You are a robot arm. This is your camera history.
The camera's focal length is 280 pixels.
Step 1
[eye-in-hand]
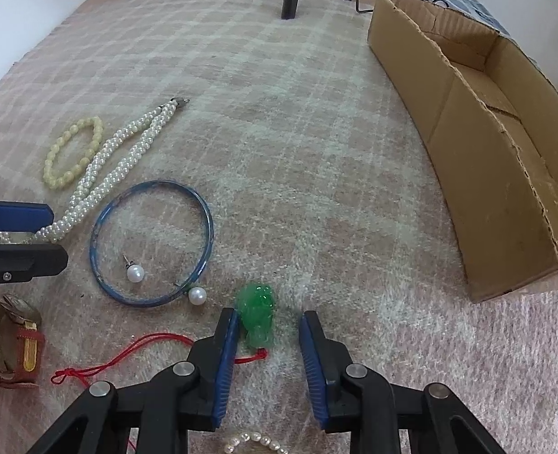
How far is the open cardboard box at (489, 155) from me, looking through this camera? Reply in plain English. The camera depth at the open cardboard box at (489, 155) is 3.7 inches.
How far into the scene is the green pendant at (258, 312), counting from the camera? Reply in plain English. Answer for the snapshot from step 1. Along the camera's viewing axis, the green pendant at (258, 312) is 4.4 inches out.
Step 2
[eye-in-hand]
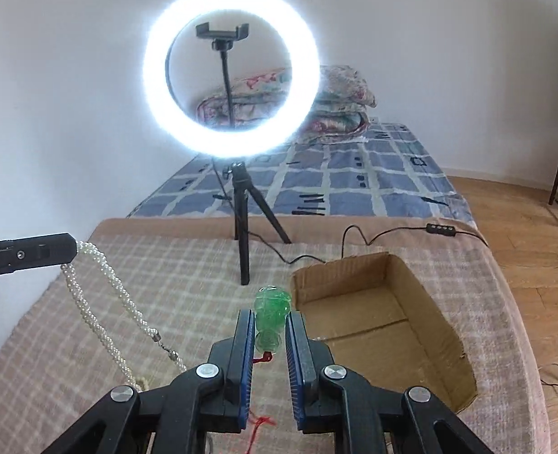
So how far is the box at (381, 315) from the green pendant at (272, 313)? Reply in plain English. The green pendant at (272, 313) lies at a distance from the box at (381, 315) of about 12.2 inches.
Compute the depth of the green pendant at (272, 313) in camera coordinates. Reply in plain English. In this image, the depth of the green pendant at (272, 313) is roughly 4.4 inches.
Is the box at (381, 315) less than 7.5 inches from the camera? no
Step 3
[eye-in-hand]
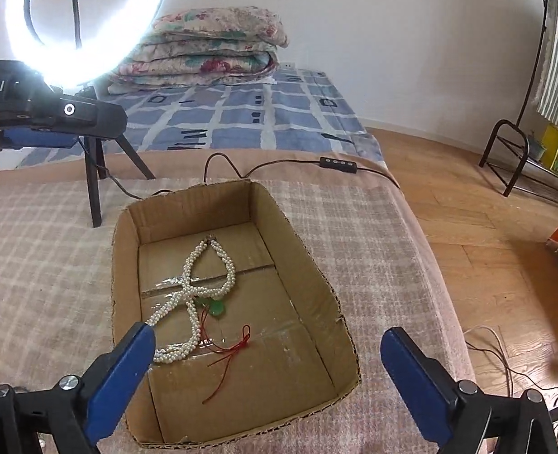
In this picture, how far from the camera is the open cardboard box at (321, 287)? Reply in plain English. The open cardboard box at (321, 287) sits 9.0 inches from the camera.
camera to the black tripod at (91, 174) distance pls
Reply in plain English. The black tripod at (91, 174) lies at roughly 12.9 inches from the camera.
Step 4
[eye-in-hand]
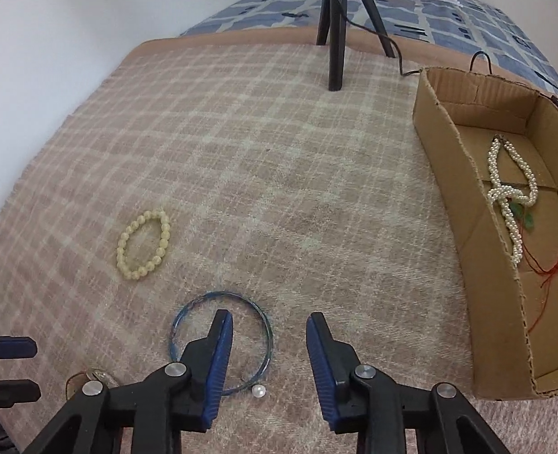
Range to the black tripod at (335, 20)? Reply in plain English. From the lens, the black tripod at (335, 20) is about 9.8 inches away.
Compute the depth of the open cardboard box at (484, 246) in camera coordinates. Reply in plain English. The camera depth at the open cardboard box at (484, 246) is 4.8 inches.
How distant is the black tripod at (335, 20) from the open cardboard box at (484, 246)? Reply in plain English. The straight-line distance between the open cardboard box at (484, 246) and the black tripod at (335, 20) is 10.9 inches.
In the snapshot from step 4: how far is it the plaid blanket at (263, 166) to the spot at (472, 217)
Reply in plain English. The distance from the plaid blanket at (263, 166) to the spot at (472, 217) is 6.6 inches.
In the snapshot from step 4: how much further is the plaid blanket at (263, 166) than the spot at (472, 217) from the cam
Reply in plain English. The depth gap between the spot at (472, 217) and the farther plaid blanket at (263, 166) is 3.9 inches.
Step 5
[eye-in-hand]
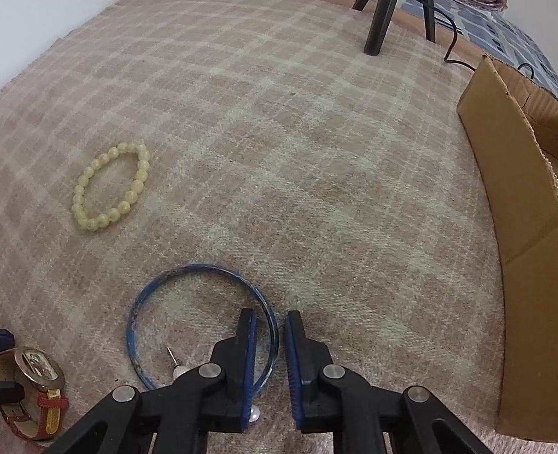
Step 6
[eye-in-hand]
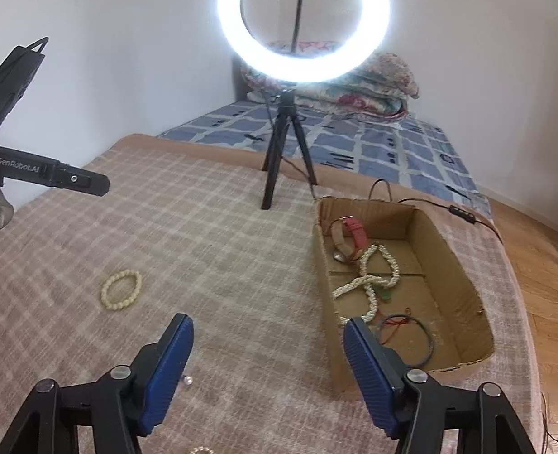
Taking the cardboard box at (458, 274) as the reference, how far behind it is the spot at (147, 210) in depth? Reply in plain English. How much farther the spot at (147, 210) is than the cardboard box at (458, 274) from the camera: 5.7 inches.
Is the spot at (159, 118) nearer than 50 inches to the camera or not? yes
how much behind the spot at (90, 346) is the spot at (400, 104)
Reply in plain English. The spot at (400, 104) is farther from the camera than the spot at (90, 346) by 29.8 inches.
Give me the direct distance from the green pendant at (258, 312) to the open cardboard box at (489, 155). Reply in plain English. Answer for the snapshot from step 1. A straight line from the green pendant at (258, 312) to the open cardboard box at (489, 155) would be 4.8 inches long.
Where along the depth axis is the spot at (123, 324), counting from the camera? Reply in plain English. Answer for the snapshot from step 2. The camera depth at the spot at (123, 324) is 15.7 inches.
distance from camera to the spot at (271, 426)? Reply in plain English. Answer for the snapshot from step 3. The spot at (271, 426) appears at a camera distance of 5.3 inches.
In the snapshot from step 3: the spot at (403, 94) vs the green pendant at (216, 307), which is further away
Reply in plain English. Between the spot at (403, 94) and the green pendant at (216, 307), the object deeper in the scene is the spot at (403, 94).
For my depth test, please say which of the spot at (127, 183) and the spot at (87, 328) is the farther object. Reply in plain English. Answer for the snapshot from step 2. Checking the spot at (127, 183) against the spot at (87, 328), the farther from the camera turns out to be the spot at (127, 183).
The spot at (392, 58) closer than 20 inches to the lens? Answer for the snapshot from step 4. yes
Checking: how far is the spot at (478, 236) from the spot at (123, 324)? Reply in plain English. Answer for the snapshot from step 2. The spot at (478, 236) and the spot at (123, 324) sit about 28.5 inches from each other.
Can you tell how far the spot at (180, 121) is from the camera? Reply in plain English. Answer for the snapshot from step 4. The distance between the lens and the spot at (180, 121) is 11.6 inches.
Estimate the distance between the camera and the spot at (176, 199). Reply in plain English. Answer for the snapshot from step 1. The camera is separated from the spot at (176, 199) by 5.5 inches.
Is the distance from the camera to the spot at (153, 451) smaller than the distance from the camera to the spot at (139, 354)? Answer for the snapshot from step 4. yes
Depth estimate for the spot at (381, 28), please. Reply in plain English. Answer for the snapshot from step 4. The distance between the camera and the spot at (381, 28) comes out to 11.1 inches.
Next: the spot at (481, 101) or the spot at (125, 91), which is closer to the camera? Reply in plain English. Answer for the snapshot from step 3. Measured from the camera, the closer of the spot at (481, 101) and the spot at (125, 91) is the spot at (125, 91).
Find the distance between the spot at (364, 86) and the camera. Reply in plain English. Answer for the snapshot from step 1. Along the camera's viewing axis, the spot at (364, 86) is 7.3 inches out.
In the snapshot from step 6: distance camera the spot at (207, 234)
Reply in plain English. Measured from the camera, the spot at (207, 234) is 15.5 inches away.
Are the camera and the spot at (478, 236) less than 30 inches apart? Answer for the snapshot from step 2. yes
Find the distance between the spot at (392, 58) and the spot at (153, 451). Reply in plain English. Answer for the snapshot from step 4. In the real scene, the spot at (392, 58) and the spot at (153, 451) are separated by 17.2 inches, point to point.
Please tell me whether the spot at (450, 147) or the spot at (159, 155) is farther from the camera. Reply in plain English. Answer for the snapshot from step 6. Between the spot at (450, 147) and the spot at (159, 155), the more distant from the lens is the spot at (450, 147).
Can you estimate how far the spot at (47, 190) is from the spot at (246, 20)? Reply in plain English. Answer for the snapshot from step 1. The spot at (246, 20) and the spot at (47, 190) sit about 9.9 inches from each other.
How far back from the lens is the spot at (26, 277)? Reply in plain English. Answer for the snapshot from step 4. The camera sees the spot at (26, 277) at a depth of 8.8 inches.
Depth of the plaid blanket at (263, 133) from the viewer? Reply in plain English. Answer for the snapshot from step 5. Looking through the camera, the plaid blanket at (263, 133) is about 6.5 inches away.
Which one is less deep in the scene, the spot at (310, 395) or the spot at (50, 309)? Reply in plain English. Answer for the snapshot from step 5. Between the spot at (310, 395) and the spot at (50, 309), the one more in the foreground is the spot at (310, 395).
